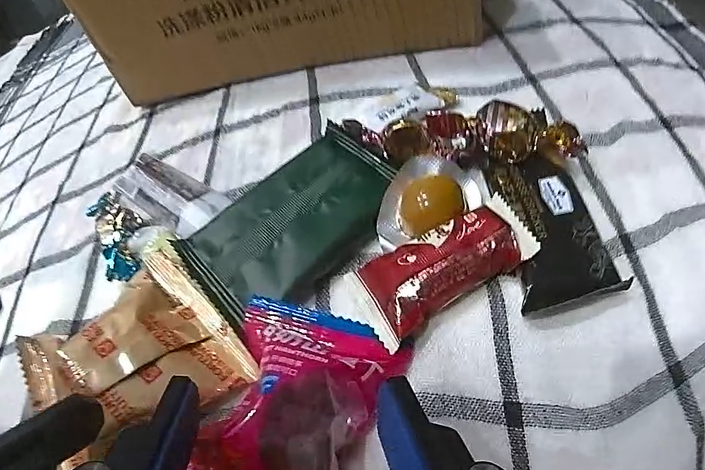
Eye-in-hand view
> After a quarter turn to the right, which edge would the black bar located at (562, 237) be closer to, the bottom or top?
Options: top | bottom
bottom
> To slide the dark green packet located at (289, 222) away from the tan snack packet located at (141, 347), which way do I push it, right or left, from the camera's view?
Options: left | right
right
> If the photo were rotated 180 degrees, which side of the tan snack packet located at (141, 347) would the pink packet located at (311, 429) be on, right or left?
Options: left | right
left
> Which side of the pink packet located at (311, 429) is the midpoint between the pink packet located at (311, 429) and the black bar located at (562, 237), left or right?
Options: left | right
right
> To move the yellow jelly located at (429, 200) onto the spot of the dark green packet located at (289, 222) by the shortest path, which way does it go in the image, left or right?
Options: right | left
left
